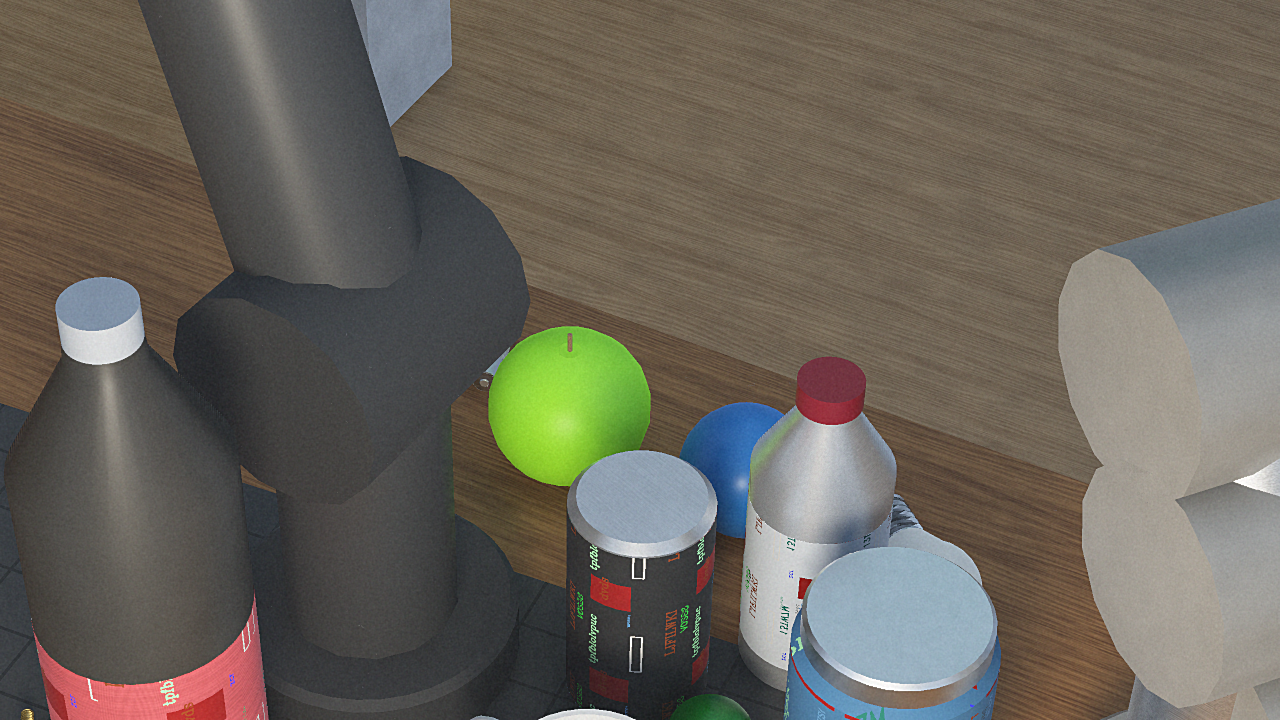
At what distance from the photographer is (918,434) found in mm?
1349

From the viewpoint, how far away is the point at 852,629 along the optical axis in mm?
1071

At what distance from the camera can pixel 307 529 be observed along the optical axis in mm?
1133

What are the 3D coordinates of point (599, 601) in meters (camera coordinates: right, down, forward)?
(-0.018, 0.106, 1.140)

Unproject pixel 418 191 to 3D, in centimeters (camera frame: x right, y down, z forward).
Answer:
(-9.3, -7.0, 108.7)

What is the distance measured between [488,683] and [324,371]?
221 millimetres

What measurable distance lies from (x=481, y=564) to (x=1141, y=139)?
1.70 metres

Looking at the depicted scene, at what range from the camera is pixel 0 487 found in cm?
130.4

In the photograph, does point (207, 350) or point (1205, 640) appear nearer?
point (1205, 640)

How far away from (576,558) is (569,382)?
0.15 metres

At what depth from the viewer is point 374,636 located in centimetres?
116.8

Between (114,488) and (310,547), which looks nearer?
(114,488)

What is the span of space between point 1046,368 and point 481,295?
1.49 metres

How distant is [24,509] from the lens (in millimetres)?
963

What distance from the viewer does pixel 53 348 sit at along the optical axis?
4.543ft

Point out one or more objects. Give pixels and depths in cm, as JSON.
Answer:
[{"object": "bottle", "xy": [133, 529], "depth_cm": 95.4}, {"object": "can", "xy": [639, 584], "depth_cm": 112.6}]

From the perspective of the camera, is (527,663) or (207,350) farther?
(527,663)

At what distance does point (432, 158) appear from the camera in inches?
107.34
